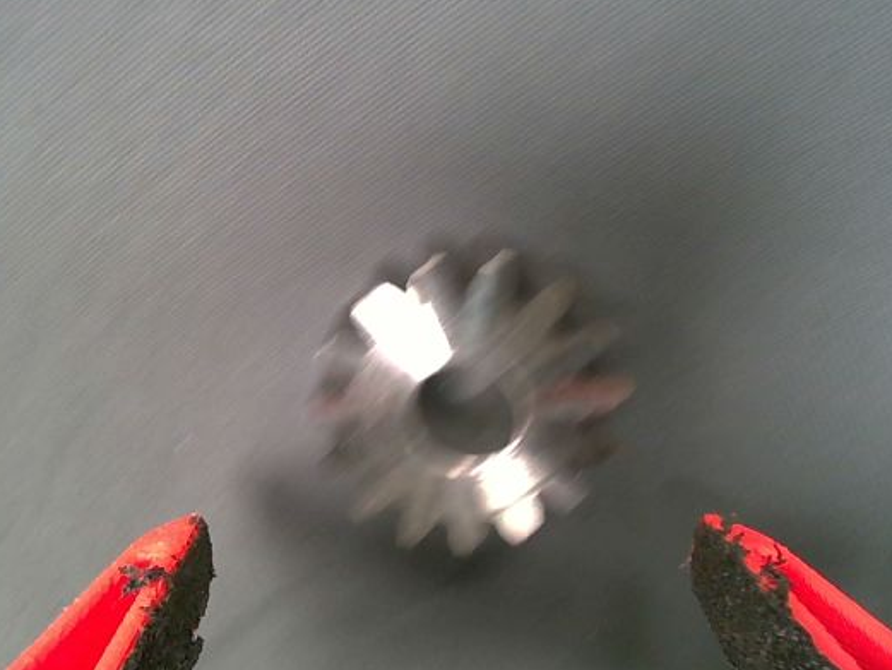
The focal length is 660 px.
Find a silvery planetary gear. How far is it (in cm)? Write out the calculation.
Location: (464, 401)
Opposite edges: (333, 455), (607, 347)
Apparent span = sqrt((607 - 333)^2 + (455 - 347)^2) = 295 px
Physical span ≈ 5.1 cm
Depth = focal length * physical span / apparent span = 660 * 5.1 / 295 = 11.4 cm
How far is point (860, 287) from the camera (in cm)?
10.7
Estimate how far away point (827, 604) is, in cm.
7.3
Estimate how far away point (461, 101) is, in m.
0.100
